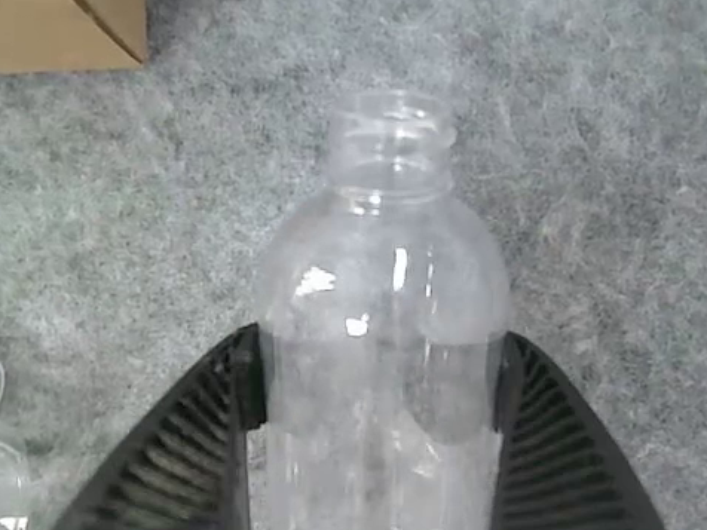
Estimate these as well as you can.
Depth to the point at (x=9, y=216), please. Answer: 19.3 cm
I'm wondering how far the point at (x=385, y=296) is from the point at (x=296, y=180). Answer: 6.2 cm
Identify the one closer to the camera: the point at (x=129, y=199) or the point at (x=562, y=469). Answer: the point at (x=562, y=469)
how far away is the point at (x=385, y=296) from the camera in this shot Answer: 14.2 cm
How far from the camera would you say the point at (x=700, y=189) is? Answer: 18.6 cm
